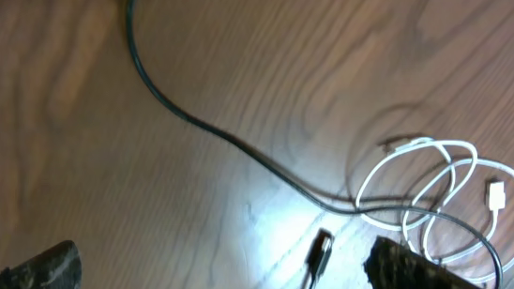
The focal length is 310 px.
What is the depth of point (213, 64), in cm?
23.4
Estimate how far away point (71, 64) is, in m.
0.226
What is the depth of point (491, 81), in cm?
25.3
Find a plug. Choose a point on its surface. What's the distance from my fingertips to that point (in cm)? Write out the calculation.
Where the fingertips would meet: at (217, 273), depth ≈ 9.5 cm
Plug: at (320, 251), depth ≈ 28.6 cm
Ahead = object depth − fingertip depth = 28.6 − 9.5 = 19.1 cm
Right of the fingertips ≈ 9.6 cm
Down from the fingertips ≈ 5.0 cm
Distance = √(ahead² + right² + down²) = √(19.1² + 9.6² + 5.0²) = 22.0 cm
